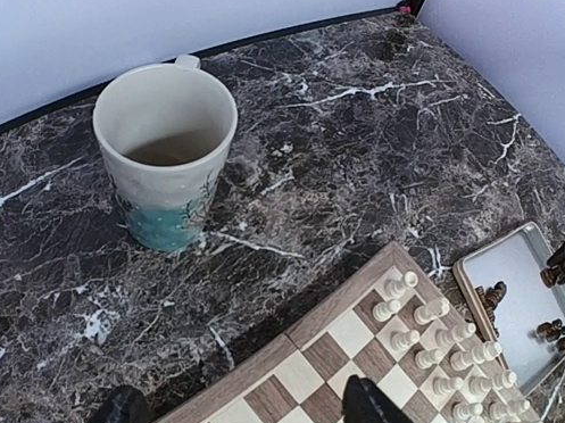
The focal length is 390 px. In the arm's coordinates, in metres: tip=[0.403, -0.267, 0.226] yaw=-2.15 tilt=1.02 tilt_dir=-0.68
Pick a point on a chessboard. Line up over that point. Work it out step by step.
Chessboard: pixel (273, 414)
Spot straight below the gripper: (203, 417)
Error right in the picture ~ 0.051 m
Error up in the picture ~ 0.002 m
Picture right, in the arm's axes = (cos(yaw), sin(yaw)) = (cos(-2.15), sin(-2.15)) = (-0.547, -0.837)
Picture up, in the arm's axes = (-sin(yaw), cos(yaw)) = (0.837, -0.547)
Move = error right * picture right + error up * picture up = 0.051 * (-0.547, -0.837) + 0.002 * (0.837, -0.547) = (-0.026, -0.044) m
Goal = tip + move = (0.403, -0.267) + (-0.026, -0.044) = (0.377, -0.311) m
Length of the move = sqrt((-0.026)**2 + (-0.044)**2) = 0.051 m
Lined up before the move (within 0.02 m)? 0.051 >= 0.02, so no
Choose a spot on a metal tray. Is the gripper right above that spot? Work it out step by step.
Metal tray: pixel (515, 258)
Spot straight below the gripper: (203, 417)
Error right in the picture ~ 0.366 m
Error up in the picture ~ 0.142 m
Picture right, in the arm's axes = (cos(yaw), sin(yaw)) = (cos(-2.15), sin(-2.15)) = (-0.547, -0.837)
Picture up, in the arm's axes = (-sin(yaw), cos(yaw)) = (0.837, -0.547)
Move = error right * picture right + error up * picture up = 0.366 * (-0.547, -0.837) + 0.142 * (0.837, -0.547) = (-0.081, -0.384) m
Goal = tip + move = (0.403, -0.267) + (-0.081, -0.384) = (0.322, -0.651) m
Length of the move = sqrt((-0.081)**2 + (-0.384)**2) = 0.392 m
Lined up (within 0.02 m)? 0.392 >= 0.02, so no
